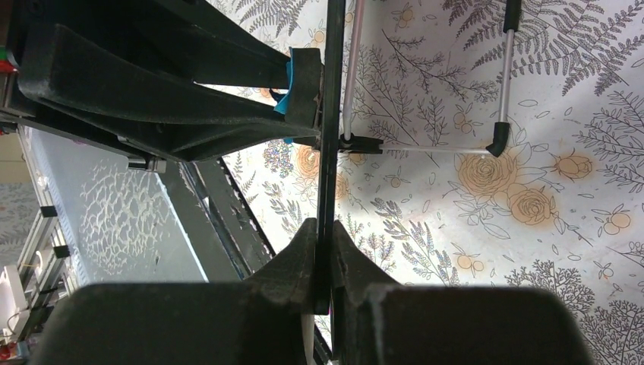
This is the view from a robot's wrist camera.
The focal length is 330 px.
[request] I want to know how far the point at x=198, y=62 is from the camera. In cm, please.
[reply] 16.4 cm
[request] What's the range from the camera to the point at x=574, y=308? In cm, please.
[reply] 23.3 cm
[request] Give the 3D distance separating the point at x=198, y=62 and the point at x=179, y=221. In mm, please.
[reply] 370 mm
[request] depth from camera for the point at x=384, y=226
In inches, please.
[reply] 12.3 in
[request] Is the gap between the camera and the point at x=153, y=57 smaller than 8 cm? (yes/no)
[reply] no
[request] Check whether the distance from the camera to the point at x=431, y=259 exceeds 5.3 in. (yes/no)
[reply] yes
